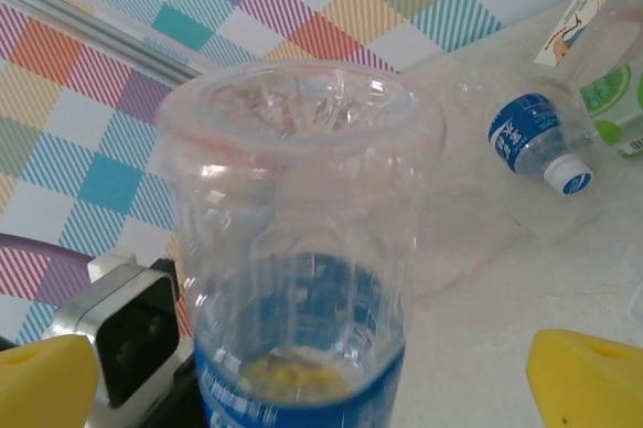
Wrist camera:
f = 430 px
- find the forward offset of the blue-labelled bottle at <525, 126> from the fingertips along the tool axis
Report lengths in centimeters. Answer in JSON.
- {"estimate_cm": 29.5}
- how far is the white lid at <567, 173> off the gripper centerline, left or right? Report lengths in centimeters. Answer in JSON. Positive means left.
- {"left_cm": -21.3}
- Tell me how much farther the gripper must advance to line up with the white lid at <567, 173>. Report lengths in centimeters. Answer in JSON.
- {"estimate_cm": 25.6}
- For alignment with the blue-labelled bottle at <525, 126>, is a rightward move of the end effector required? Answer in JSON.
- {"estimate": true}
